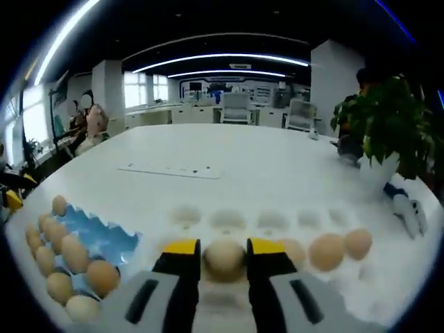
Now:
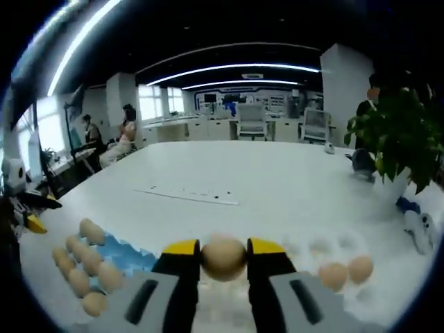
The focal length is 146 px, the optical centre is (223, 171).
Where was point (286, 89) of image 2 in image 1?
[273, 80]
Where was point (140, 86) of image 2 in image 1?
[126, 73]
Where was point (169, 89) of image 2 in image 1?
[155, 77]
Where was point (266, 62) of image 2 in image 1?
[255, 53]
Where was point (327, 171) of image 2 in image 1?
[313, 154]
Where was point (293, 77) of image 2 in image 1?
[281, 69]
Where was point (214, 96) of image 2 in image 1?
[199, 84]
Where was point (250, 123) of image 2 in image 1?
[234, 110]
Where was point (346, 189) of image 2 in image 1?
[333, 170]
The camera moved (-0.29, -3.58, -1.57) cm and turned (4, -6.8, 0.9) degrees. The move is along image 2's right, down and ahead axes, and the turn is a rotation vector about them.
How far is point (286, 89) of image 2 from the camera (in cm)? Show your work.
In image 1: (273, 80)
Lens distortion: too large to triangulate
Depth by eye: about 522.7 cm
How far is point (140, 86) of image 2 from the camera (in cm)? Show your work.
In image 1: (126, 73)
Lens distortion: too large to triangulate
Depth by eye: about 414.2 cm
